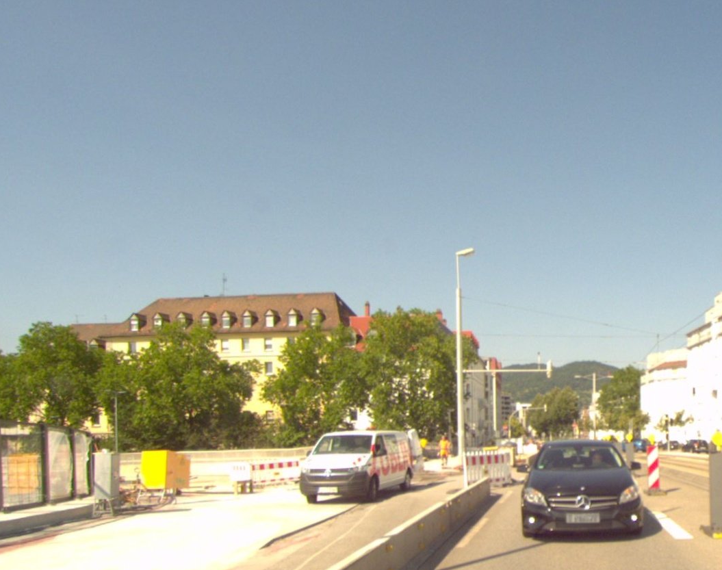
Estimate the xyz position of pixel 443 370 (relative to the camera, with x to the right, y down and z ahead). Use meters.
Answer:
(8.41, 8.34, 65.19)

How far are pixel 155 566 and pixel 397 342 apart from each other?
59.4m

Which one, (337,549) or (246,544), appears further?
(246,544)

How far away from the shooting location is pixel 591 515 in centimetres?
772

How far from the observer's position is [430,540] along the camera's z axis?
806 cm

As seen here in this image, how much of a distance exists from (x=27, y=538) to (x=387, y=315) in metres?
58.9

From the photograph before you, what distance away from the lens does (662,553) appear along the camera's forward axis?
276 inches

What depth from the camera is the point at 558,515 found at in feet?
25.0

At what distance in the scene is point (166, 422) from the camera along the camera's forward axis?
78270 mm

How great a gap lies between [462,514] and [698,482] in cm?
885

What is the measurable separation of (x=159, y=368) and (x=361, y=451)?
202ft

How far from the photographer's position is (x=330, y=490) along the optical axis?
53.3 ft

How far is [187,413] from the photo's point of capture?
7488cm

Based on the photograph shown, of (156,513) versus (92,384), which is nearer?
(156,513)

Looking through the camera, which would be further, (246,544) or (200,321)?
(200,321)

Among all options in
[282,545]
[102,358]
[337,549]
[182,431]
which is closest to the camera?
[337,549]

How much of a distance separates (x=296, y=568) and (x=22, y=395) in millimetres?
81669

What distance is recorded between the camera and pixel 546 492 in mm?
8192

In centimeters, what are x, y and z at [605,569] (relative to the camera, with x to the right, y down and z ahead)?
(275, 324, 644)

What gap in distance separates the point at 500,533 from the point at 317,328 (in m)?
67.8

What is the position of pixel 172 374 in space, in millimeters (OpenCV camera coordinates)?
(-19281, 10255, 77069)

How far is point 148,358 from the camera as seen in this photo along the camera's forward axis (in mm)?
79648

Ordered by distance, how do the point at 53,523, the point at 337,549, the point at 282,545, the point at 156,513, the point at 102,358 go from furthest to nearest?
the point at 102,358
the point at 156,513
the point at 53,523
the point at 282,545
the point at 337,549
